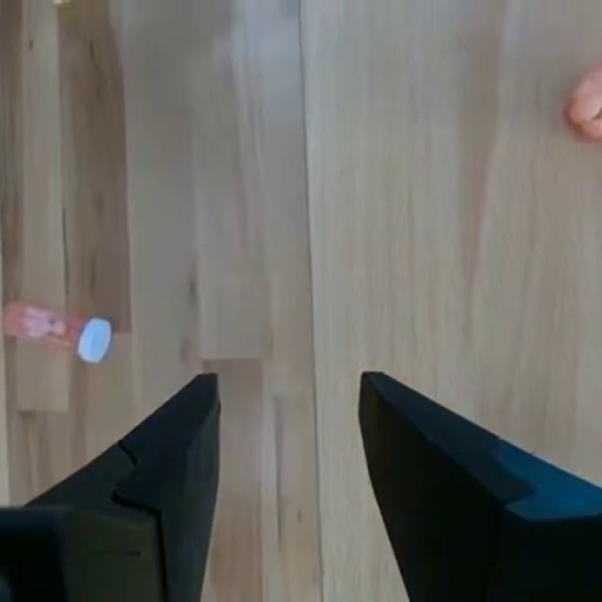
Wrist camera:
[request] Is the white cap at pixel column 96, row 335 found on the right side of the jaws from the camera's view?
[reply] no
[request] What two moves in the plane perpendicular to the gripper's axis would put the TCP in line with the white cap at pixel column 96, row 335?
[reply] left by 10.4 cm and down by 8.2 cm
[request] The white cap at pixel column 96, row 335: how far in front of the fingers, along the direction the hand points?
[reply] approx. 21.1 cm
